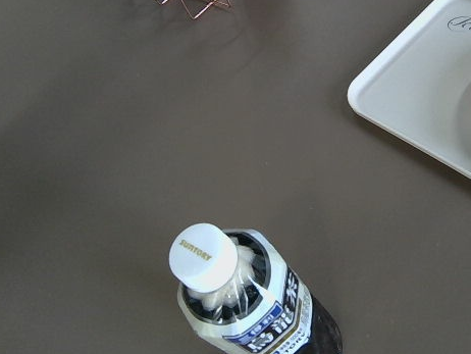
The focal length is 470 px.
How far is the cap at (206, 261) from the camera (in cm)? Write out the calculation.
True span ≈ 3.3 cm
Edge pixels: (179, 234), (226, 281)
Span in the image = √((226 - 179)² + (281 - 234)²) = 66 px
Depth = focal length · true span / span in the image = 470 · 3.3 / 66 = 23.5 cm
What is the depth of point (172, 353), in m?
0.42
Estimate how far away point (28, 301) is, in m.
0.49
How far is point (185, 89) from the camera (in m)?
0.62
